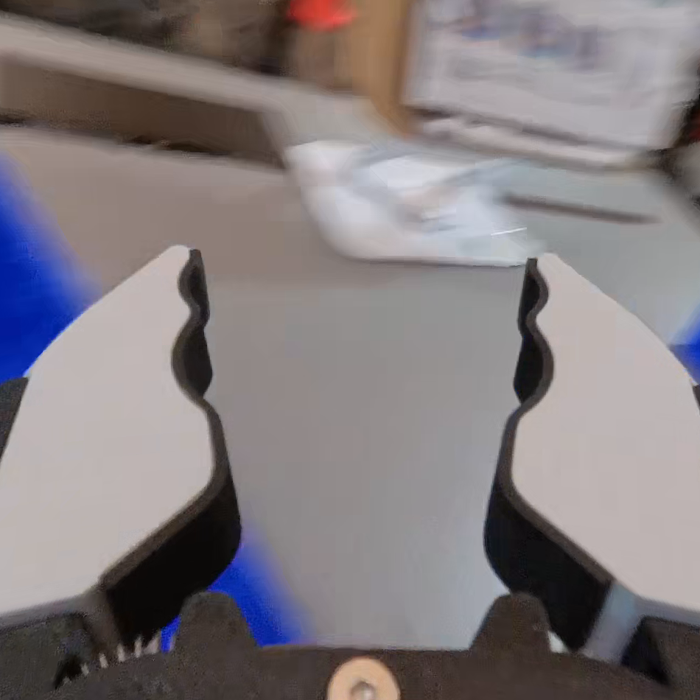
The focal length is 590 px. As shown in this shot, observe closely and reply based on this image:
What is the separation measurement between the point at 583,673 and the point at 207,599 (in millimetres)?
36

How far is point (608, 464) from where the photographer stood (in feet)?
0.250

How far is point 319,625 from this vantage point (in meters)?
0.294

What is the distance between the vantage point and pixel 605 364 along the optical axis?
0.298 feet

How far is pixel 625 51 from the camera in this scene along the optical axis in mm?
449

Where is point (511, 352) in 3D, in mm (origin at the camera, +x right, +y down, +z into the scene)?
(136, -1, 490)

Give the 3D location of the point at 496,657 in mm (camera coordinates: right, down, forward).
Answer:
(13, 27, 55)

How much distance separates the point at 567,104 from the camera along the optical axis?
17.37 inches

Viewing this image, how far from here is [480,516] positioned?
37.0 centimetres

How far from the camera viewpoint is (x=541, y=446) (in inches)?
3.11

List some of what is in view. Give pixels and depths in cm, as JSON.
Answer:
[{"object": "grey table", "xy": [354, 428], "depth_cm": 37.7}]

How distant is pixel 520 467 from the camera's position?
7.7cm
